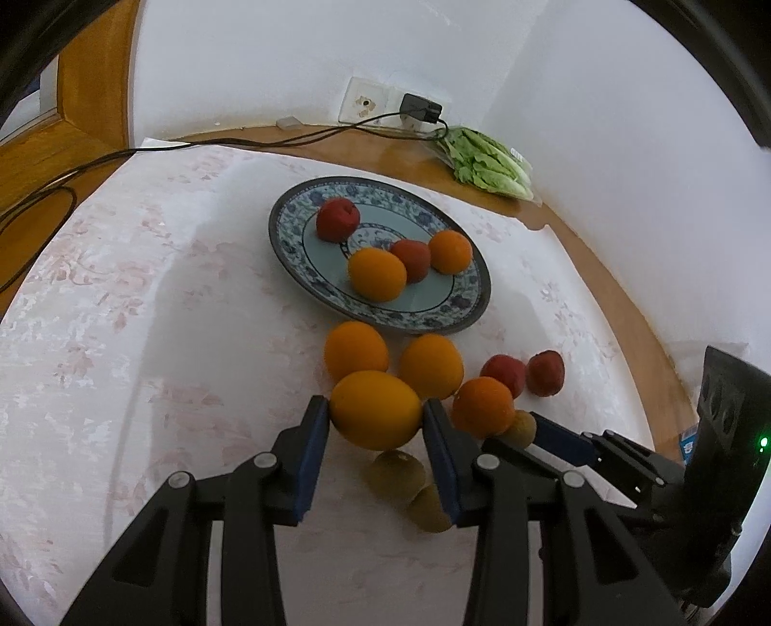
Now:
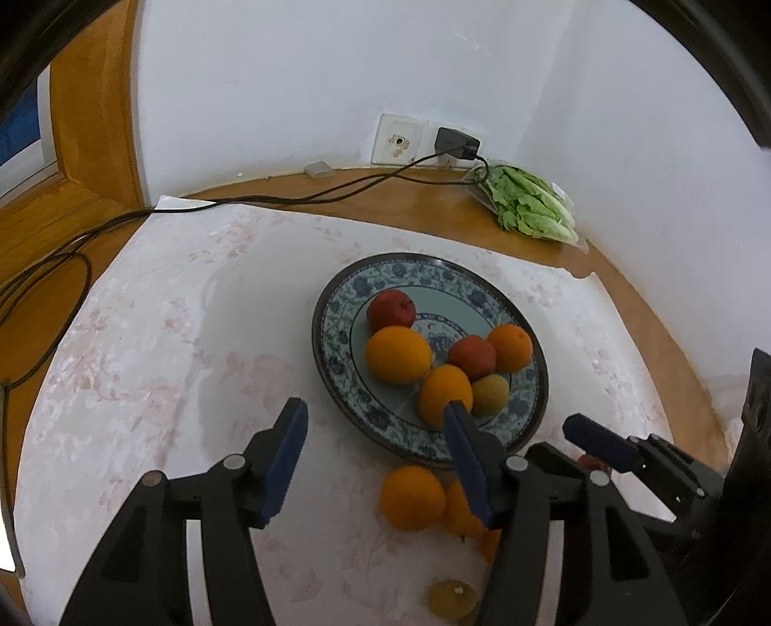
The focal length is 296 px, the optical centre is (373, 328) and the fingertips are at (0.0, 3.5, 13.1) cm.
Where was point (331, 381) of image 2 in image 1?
[282, 254]
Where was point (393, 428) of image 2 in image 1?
[336, 297]
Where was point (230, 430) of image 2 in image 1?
[188, 297]
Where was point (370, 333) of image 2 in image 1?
[318, 228]
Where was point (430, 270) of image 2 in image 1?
[381, 193]
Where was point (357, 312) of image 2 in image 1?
[311, 216]
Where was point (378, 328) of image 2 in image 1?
[324, 224]
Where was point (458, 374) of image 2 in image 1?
[393, 259]
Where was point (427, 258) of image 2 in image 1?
[378, 184]
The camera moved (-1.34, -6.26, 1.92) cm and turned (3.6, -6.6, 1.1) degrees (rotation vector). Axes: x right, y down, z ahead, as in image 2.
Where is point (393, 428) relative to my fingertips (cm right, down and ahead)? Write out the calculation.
Match in image 1: (336, 297)
Lens distortion: small
Corrected for the turn = (336, 297) rotated by (-3.6, 6.6, -1.1) degrees = (370, 316)
Disparity in y = 316 − 428 = -112 px
Pixels from centre = 316 − 328 = -12 px
Depth = (focal length × move down − pixels from centre × move ahead) ÷ disparity = (296 × (-6.26) − (-12) × 1.92) ÷ (-112) = (-1852.96 − (-23.04)) ÷ (-112) = -1829.92 ÷ (-112) = 16.3 cm
Right of the camera ≈ 1.2 cm
Down from the camera ≈ 5.7 cm
From the fingertips = (right, down, depth) − fingertips = (1.2, 5.7, 16.3) − (0.0, 3.5, 13.1) = (1.2, 2.2, 3.2) cm
Between the fingers? no
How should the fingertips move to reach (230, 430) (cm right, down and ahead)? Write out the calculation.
Match in image 1: (188, 297)
Lens distortion: too large to triangulate
Depth by eye ≈ 14.2 cm
Right of the camera ≈ -7.9 cm
Down from the camera ≈ 5.6 cm
From the fingertips = (right, down, depth) − fingertips = (-7.9, 5.6, 14.2) − (0.0, 3.5, 13.1) = (-7.9, 2.1, 1.1) cm
Between the fingers? no
